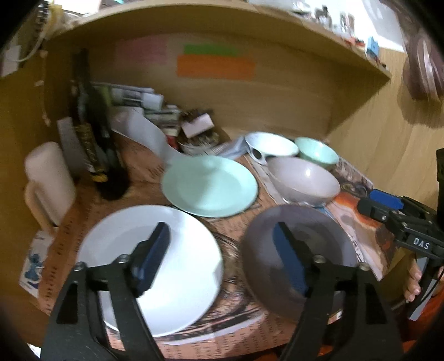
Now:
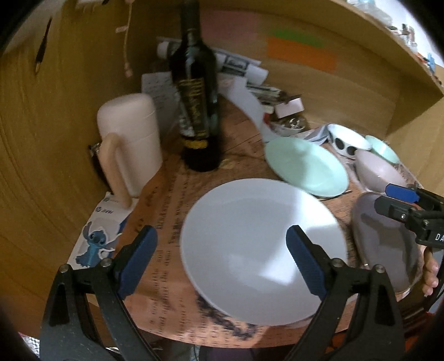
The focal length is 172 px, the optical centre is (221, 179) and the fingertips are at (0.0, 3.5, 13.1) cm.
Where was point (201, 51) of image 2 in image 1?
[89, 96]
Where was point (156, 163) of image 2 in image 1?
[69, 199]
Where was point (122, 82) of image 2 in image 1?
[44, 129]
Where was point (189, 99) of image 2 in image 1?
[84, 142]
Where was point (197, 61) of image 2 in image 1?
[87, 106]
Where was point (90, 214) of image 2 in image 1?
[31, 241]
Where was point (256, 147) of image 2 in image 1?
[156, 173]
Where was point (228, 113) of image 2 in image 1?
[126, 144]
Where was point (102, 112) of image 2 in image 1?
[26, 162]
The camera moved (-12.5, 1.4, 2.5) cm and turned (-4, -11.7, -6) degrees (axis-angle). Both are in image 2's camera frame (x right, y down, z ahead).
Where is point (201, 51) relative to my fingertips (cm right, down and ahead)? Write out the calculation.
Same point in image 1: (89, 96)
Lens distortion: too large to triangulate
Depth ≈ 19.1 cm
Right of the camera ≈ -2.8 cm
Down from the camera ≈ -18.0 cm
Offset = (right, down, depth) − fingertips = (-2.8, -18.0, 19.1) − (0.0, 3.5, 13.1) = (-2.8, -21.5, 6.0) cm
Is that point where the fingertips would close? no
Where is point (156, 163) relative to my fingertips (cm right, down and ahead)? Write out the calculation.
Same point in image 1: (69, 199)
Lens distortion: too large to triangulate
Depth ≈ 23.5 cm
Right of the camera ≈ -9.4 cm
Down from the camera ≈ -2.3 cm
Offset = (right, down, depth) − fingertips = (-9.4, -2.3, 23.5) − (0.0, 3.5, 13.1) = (-9.4, -5.8, 10.4) cm
Is that point where the fingertips would close? no
